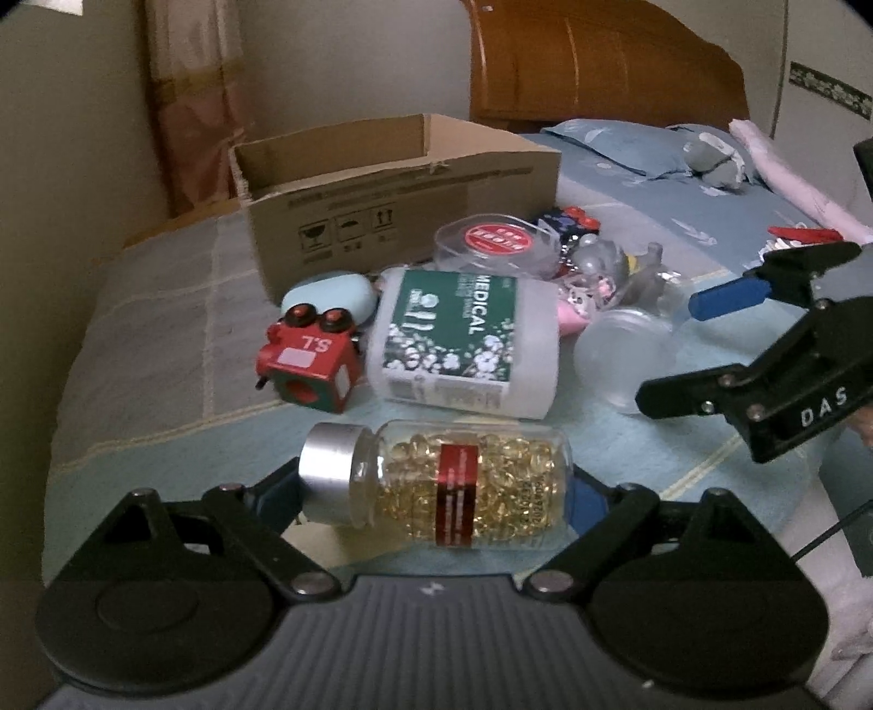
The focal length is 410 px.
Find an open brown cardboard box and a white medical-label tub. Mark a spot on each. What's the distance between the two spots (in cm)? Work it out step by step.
Open brown cardboard box: pixel (404, 186), depth ≈ 24.8 cm
White medical-label tub: pixel (464, 344), depth ≈ 17.1 cm
Gap in the image plane ≈ 11.3 cm
Depth gap = 24.8 − 17.1 = 7.7 cm
Total distance = √(gap in the image plane² + depth gap²) = √(11.3² + 7.7²) = 13.7 cm
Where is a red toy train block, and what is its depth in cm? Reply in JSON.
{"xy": [309, 361], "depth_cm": 18.4}
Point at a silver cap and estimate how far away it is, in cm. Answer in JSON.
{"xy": [335, 474], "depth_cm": 12.3}
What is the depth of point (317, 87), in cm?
97.1
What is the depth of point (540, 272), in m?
0.235
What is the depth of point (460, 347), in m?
0.170
